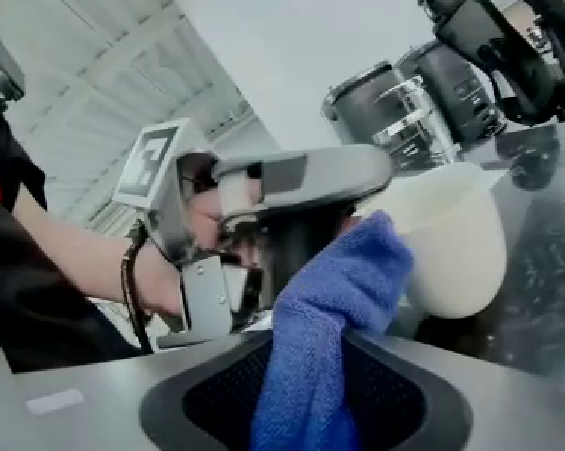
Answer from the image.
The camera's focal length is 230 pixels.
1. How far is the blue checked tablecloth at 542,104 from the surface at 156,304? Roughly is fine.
This image doesn't seem to have a blue checked tablecloth in it.
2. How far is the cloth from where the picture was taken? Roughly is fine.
8 cm
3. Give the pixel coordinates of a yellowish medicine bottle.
I can't answer that: there isn't a yellowish medicine bottle in the photo.
